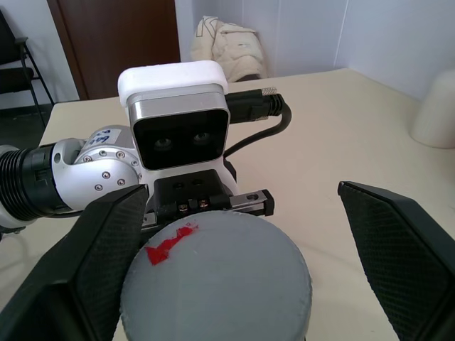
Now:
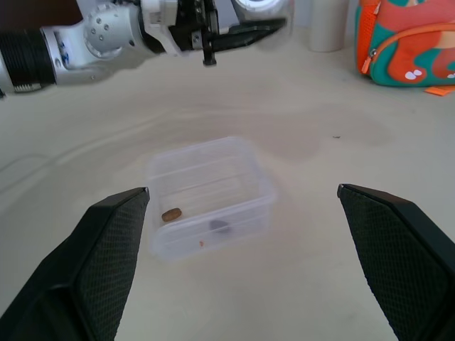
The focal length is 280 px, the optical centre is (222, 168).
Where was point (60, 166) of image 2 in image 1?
hidden
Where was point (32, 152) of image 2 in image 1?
hidden
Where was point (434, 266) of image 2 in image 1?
on the gripper
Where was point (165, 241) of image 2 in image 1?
out of view
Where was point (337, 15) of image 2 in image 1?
out of view
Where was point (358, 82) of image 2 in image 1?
out of view
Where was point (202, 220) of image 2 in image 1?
out of view
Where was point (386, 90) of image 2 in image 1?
out of view
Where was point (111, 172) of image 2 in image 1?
hidden
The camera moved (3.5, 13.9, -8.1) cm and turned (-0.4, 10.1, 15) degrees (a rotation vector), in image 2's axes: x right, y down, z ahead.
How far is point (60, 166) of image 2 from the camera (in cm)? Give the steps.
In image 1: hidden, so can't triangulate
Estimated depth ≈ 36.6 cm
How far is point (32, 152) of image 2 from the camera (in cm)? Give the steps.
In image 1: hidden, so can't triangulate
Estimated depth ≈ 40.2 cm
